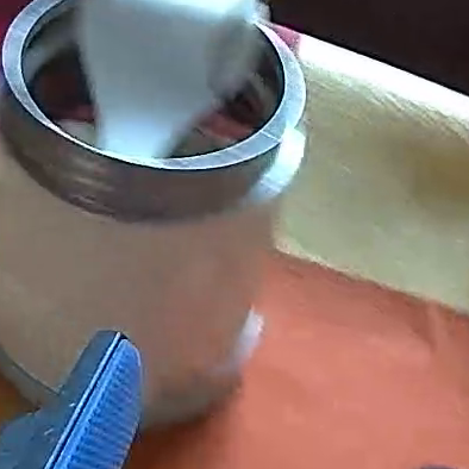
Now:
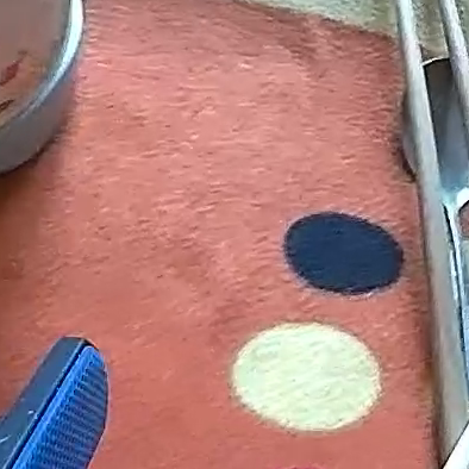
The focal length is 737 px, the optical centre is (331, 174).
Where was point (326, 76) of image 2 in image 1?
[441, 355]
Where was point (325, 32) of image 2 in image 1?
[441, 317]
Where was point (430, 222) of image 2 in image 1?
out of view
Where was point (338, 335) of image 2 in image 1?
out of view
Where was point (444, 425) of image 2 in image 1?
out of view
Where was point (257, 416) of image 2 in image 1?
out of view
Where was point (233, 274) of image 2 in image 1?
out of view
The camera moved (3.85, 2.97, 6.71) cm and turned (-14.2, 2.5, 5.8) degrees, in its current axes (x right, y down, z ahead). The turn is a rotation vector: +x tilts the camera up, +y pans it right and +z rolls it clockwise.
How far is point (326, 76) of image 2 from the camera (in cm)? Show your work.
Match in image 1: (441, 355)
Lens distortion: too large to triangulate
Estimated depth ≈ 25.7 cm
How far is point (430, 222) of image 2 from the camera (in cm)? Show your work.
Match in image 1: out of view, so can't triangulate
Estimated depth ≈ 22.1 cm
